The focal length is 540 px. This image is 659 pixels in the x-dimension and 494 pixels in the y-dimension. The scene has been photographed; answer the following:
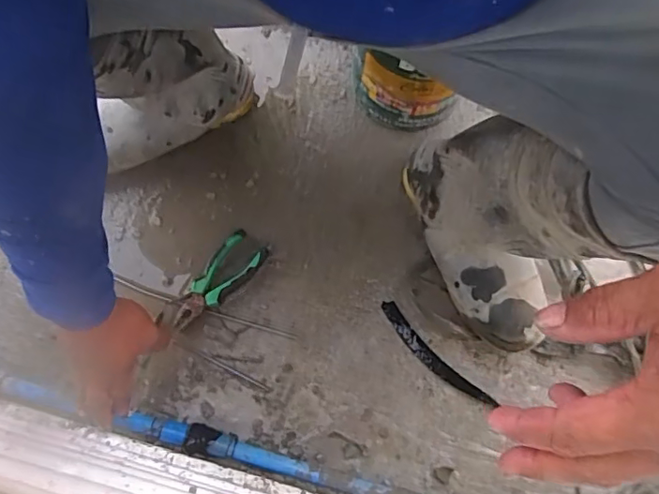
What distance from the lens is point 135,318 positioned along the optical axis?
1.690ft

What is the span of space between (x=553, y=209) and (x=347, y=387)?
35.6 centimetres

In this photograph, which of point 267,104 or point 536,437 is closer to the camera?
point 536,437

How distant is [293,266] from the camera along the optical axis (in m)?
0.74

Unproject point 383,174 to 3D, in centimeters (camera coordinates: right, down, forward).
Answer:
(7.9, -10.5, 78.4)

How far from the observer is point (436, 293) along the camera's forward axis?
0.73 meters

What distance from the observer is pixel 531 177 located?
18.96 inches

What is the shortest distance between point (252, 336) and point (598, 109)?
1.626 ft

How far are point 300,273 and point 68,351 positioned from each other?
1.004 ft

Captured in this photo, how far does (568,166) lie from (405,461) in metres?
0.42

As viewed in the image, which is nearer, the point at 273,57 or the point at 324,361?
the point at 324,361

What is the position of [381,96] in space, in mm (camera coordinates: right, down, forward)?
(71, -205, 735)

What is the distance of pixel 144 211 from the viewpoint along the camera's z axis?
75.4cm

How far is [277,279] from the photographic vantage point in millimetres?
733

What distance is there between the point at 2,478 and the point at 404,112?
61.7 cm

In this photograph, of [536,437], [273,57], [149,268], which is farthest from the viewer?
[273,57]

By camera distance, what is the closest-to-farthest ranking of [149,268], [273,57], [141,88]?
1. [141,88]
2. [149,268]
3. [273,57]

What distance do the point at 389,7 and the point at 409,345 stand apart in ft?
1.54

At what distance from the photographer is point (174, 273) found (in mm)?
739

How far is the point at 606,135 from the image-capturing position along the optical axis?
0.35 m

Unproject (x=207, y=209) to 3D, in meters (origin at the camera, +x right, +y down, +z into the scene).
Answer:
(-0.174, -0.053, 0.757)

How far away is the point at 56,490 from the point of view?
40.4 cm

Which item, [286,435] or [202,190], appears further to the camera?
[202,190]
